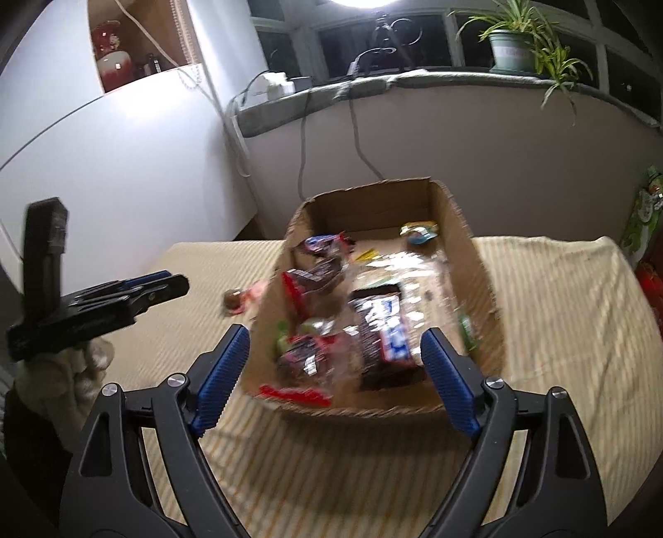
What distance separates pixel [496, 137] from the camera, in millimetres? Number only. 416
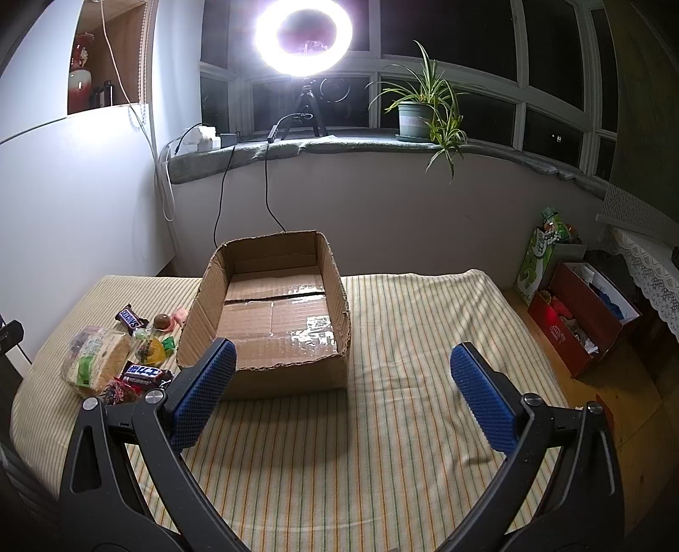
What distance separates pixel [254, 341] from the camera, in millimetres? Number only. 300
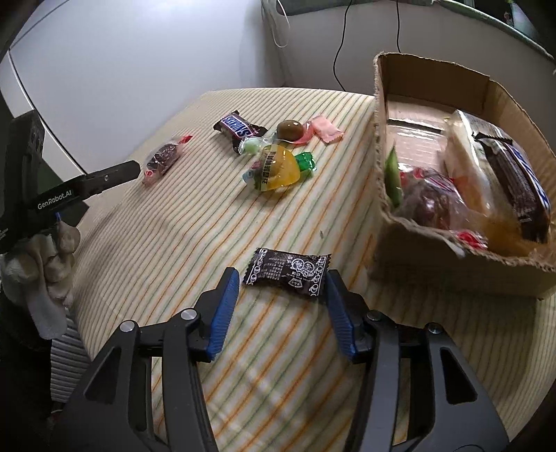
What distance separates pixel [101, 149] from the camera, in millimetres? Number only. 279
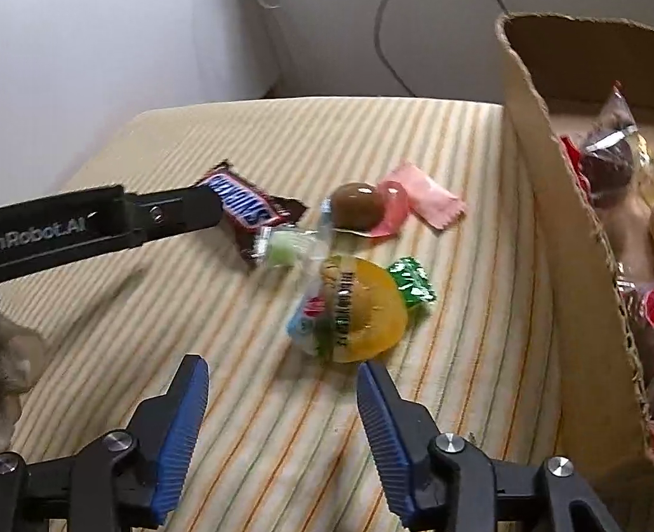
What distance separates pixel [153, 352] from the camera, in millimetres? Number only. 171
